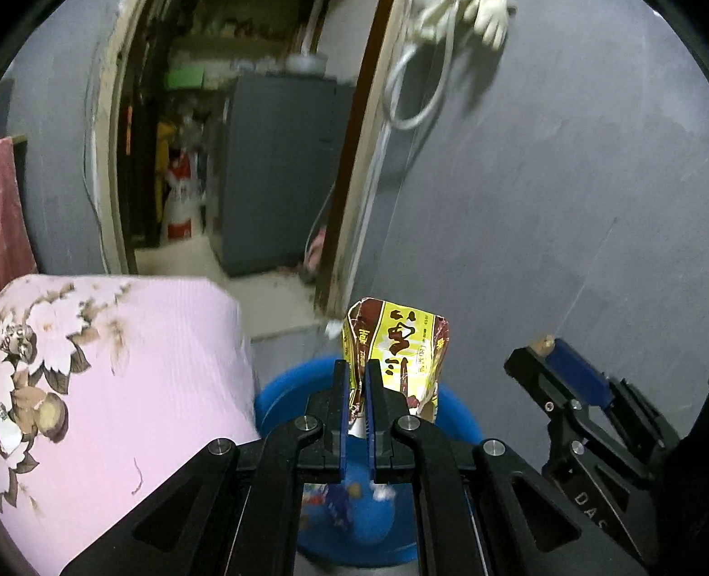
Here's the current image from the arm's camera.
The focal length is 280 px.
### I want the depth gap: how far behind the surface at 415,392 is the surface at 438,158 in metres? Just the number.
0.557

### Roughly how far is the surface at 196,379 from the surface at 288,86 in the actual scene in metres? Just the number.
1.003

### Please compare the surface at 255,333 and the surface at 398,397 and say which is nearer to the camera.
surface at 398,397

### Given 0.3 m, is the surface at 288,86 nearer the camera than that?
No.

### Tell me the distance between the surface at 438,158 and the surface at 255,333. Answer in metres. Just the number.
0.809

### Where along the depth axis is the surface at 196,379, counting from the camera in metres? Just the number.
0.176

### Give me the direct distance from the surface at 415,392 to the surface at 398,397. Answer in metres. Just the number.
0.032

